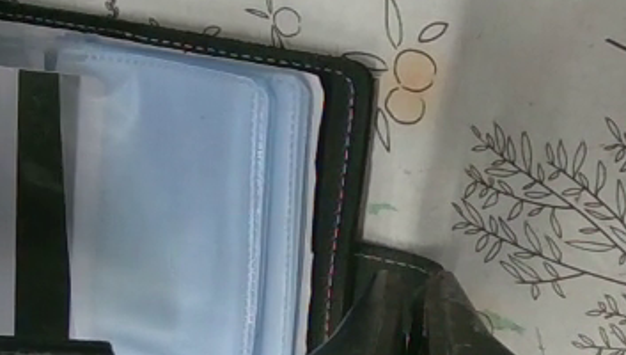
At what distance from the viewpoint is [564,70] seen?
147 mm

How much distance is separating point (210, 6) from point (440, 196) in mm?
69

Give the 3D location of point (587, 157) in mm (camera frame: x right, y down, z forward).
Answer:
(55, -4, 149)

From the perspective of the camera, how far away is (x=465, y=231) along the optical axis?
6.50 inches

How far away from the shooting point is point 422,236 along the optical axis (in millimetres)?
170

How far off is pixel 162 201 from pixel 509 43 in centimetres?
8.7

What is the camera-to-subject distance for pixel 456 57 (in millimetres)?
157

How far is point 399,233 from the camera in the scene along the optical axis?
17.3 centimetres

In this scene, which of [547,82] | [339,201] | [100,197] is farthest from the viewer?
[100,197]

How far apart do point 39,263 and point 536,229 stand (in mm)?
123

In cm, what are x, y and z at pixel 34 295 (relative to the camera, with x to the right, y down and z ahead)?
(-6.9, 3.0, 20.3)

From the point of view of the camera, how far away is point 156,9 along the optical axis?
0.189 metres

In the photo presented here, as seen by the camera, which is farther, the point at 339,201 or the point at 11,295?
the point at 11,295

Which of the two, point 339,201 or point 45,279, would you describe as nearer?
point 339,201

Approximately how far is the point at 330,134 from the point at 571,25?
5.5cm

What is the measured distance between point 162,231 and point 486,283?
0.252ft

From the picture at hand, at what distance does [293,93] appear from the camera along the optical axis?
6.53 inches

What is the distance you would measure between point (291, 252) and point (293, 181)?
0.054 ft

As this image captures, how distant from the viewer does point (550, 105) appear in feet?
0.493

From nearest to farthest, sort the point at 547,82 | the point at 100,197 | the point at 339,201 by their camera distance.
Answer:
the point at 547,82 → the point at 339,201 → the point at 100,197

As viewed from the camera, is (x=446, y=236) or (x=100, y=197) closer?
(x=446, y=236)

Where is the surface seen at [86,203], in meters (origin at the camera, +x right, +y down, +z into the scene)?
(-0.054, 0.006, 0.194)

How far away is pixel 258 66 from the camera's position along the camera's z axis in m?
0.171
